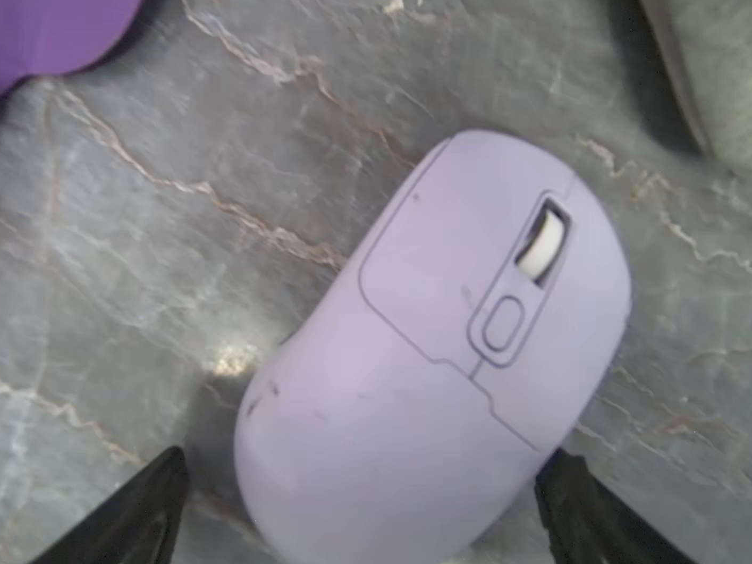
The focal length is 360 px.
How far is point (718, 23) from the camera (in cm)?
8.4
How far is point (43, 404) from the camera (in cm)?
9.5
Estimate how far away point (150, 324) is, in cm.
9.7
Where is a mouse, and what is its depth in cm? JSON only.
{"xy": [412, 406], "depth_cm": 6.7}
